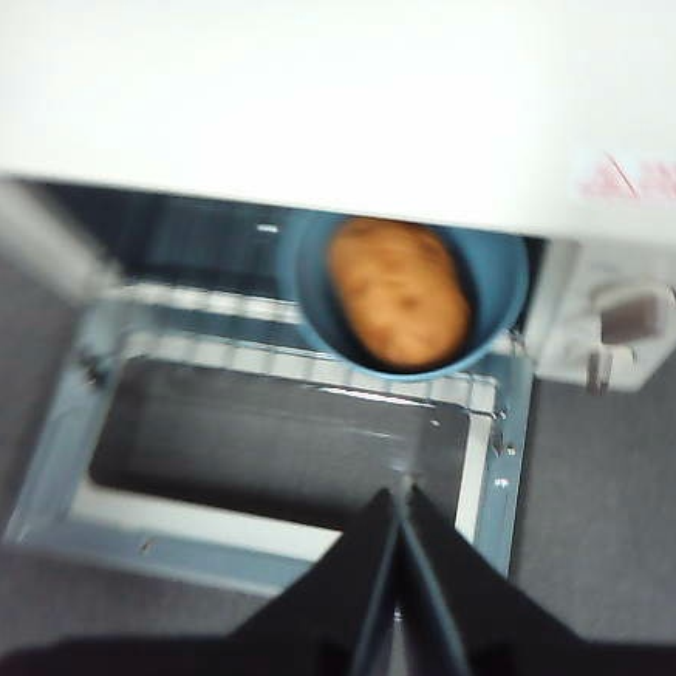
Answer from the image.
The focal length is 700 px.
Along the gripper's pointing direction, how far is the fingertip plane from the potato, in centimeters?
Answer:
approx. 21.8 cm
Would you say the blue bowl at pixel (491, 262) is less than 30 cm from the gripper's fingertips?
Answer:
yes
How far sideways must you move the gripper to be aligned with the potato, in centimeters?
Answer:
left 0.4 cm
